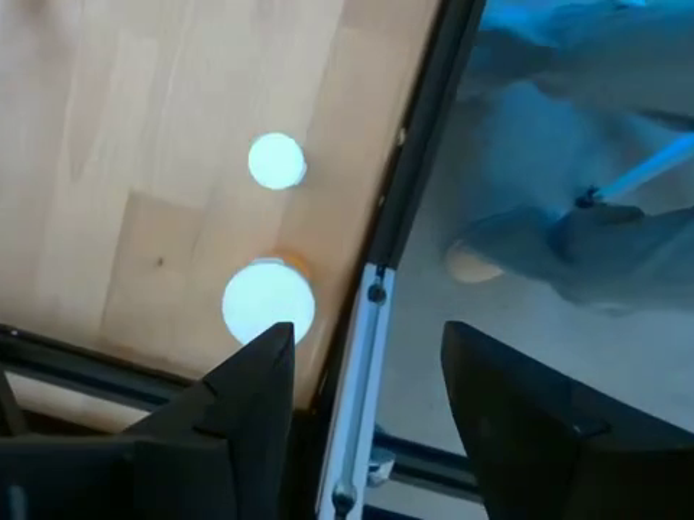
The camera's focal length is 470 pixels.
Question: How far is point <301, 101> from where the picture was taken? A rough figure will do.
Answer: 0.28 meters

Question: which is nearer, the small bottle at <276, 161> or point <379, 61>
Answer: The small bottle at <276, 161>

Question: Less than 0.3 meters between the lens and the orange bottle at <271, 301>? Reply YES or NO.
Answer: YES

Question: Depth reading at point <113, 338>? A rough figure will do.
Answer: 0.30 meters

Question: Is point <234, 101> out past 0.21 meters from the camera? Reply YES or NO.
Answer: YES

